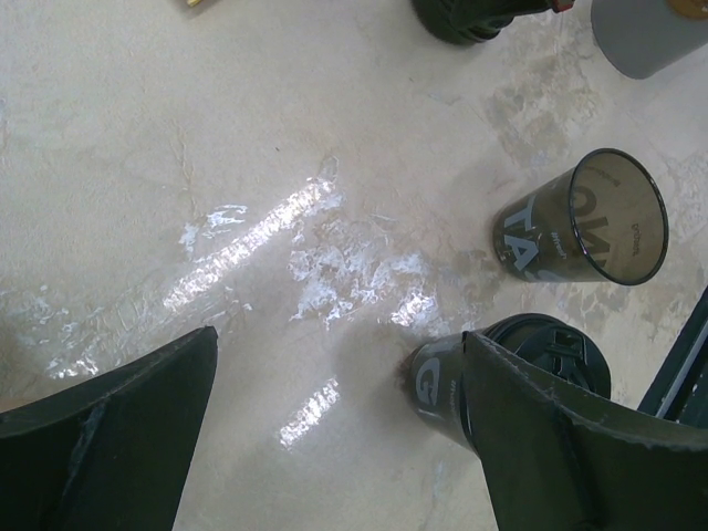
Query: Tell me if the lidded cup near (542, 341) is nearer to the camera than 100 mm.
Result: no
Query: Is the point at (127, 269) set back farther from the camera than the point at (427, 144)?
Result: no
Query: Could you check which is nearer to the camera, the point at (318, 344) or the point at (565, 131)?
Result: The point at (318, 344), by the look of it.
